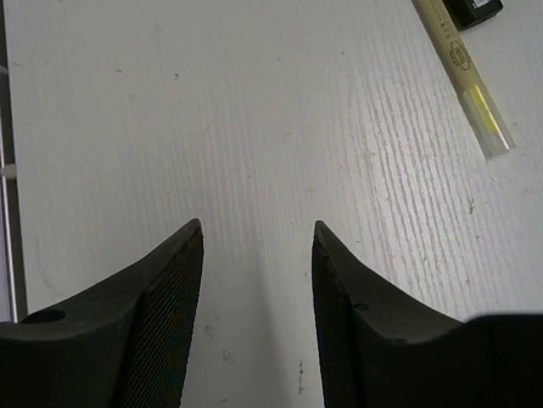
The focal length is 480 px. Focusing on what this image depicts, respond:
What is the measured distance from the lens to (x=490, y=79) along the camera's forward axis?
25.5 cm

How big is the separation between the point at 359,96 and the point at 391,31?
0.042 metres

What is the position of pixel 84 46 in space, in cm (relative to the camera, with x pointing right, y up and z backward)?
(-11.1, 9.4, -27.9)

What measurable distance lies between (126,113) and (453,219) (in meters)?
0.190

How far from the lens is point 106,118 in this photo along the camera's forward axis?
0.896ft

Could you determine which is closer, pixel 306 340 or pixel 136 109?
pixel 306 340

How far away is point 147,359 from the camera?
0.283 ft

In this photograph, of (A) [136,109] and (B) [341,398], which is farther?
(A) [136,109]

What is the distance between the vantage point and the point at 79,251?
26.7 centimetres

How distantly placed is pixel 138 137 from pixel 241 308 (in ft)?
0.367

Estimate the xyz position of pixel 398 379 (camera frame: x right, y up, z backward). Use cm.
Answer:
(1.3, -1.8, -5.1)

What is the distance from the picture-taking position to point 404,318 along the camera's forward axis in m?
0.078

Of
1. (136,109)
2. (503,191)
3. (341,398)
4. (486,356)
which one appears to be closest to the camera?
(486,356)

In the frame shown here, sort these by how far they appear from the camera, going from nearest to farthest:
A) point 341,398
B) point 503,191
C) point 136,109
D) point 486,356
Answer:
point 486,356
point 341,398
point 503,191
point 136,109

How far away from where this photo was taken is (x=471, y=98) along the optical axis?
0.249 metres

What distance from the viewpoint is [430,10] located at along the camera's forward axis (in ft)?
0.837

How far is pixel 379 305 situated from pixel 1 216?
0.837ft

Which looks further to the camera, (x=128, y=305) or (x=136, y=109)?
(x=136, y=109)

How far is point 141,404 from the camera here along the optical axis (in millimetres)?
84

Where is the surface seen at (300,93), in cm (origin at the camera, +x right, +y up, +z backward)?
(1.6, 6.2, -26.4)

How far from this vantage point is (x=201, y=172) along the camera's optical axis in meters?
0.265

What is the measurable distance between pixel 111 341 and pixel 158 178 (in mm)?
206

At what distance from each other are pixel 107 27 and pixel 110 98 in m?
0.044
